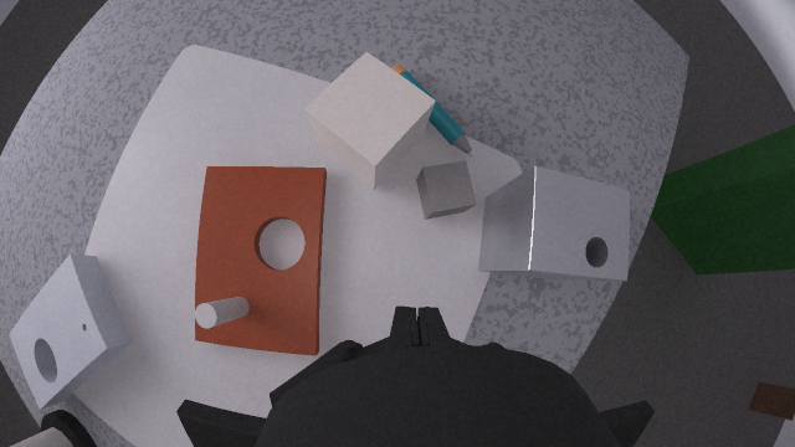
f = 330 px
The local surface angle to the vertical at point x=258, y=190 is 90 deg.
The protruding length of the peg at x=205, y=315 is 5 centimetres.
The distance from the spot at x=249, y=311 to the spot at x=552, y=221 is 19 centimetres.
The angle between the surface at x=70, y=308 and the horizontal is 0 deg.
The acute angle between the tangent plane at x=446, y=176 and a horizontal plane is 0 deg.
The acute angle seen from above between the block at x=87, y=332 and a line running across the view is 35 deg.
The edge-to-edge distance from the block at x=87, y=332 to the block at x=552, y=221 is 28 centimetres.
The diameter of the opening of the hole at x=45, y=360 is 4 centimetres.
